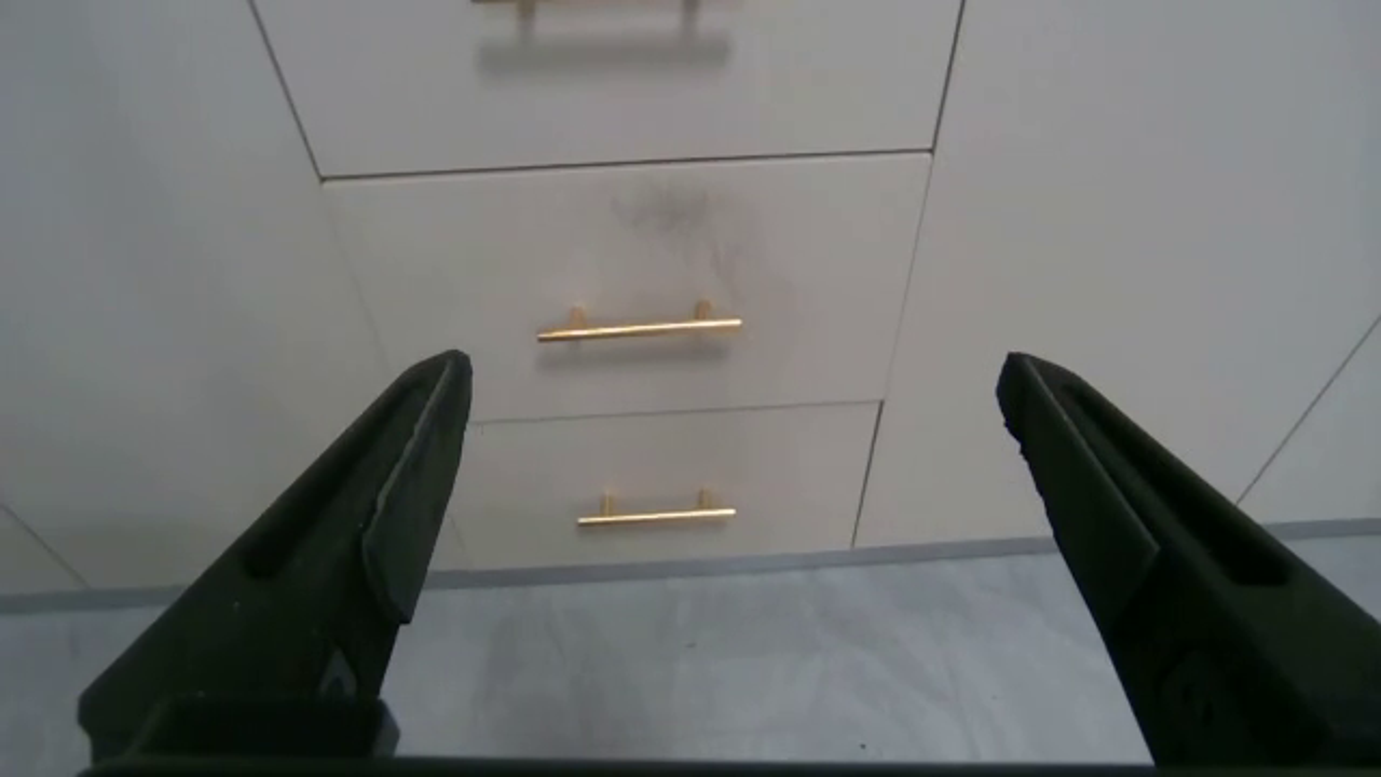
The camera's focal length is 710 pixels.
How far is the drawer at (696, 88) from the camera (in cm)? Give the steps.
Physical span: about 40.1 cm
Edge pixels: (288, 88), (941, 88)
Apparent span = 941 - 288 = 653 px
Depth = focal length * physical span / apparent span = 710 * 40.1 / 653 = 43.6 cm
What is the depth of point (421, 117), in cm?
43.4
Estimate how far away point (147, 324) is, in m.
0.528
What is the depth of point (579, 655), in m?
0.814
